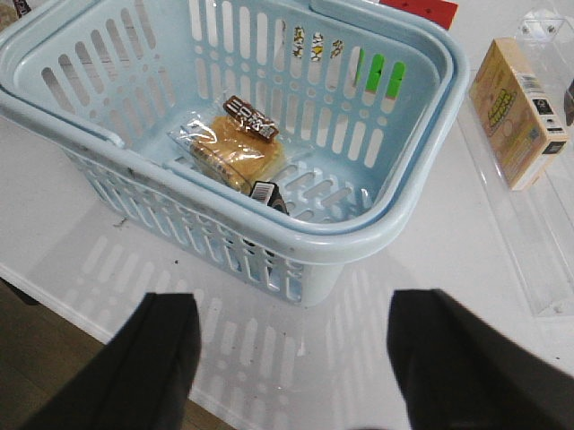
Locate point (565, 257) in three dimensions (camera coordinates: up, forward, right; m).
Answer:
(-0.054, 0.450, 0.284)

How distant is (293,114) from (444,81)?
18.5 cm

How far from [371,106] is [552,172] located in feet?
0.825

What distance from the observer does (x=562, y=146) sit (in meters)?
0.428

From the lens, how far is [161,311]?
0.103 meters

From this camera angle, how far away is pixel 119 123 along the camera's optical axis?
44.8cm

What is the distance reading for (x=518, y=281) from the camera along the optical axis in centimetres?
43.4

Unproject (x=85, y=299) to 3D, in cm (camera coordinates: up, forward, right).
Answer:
(-8.8, 41.0, -18.3)

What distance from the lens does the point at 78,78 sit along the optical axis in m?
0.393

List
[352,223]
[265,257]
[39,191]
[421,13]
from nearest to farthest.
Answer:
[352,223] → [265,257] → [39,191] → [421,13]

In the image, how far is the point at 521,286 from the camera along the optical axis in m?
0.431

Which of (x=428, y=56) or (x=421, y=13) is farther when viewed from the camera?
(x=421, y=13)

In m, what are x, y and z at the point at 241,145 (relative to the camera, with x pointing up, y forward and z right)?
(0.060, 0.446, -0.043)

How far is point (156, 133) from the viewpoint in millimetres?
504

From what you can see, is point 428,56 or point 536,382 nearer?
point 536,382

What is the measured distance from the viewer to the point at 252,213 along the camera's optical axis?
249 millimetres

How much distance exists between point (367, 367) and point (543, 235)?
0.240 m

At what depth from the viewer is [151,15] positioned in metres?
0.425

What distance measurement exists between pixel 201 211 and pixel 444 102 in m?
0.179

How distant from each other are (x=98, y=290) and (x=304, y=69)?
285 mm

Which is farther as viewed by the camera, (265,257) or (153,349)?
(265,257)

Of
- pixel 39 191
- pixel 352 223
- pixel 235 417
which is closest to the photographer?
pixel 352 223
